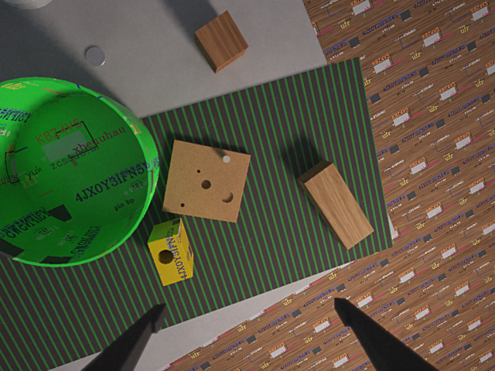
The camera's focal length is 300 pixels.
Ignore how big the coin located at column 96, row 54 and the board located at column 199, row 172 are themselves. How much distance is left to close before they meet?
About 5.1 inches
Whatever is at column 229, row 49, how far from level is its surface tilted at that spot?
About 0 degrees
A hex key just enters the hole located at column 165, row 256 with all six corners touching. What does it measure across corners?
About 0.8 inches
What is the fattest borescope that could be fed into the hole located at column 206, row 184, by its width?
About 0.5 inches
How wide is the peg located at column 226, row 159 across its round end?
About 0.4 inches
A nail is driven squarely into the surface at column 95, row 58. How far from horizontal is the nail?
About 90 degrees
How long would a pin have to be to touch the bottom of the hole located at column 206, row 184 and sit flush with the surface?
About 0.3 inches
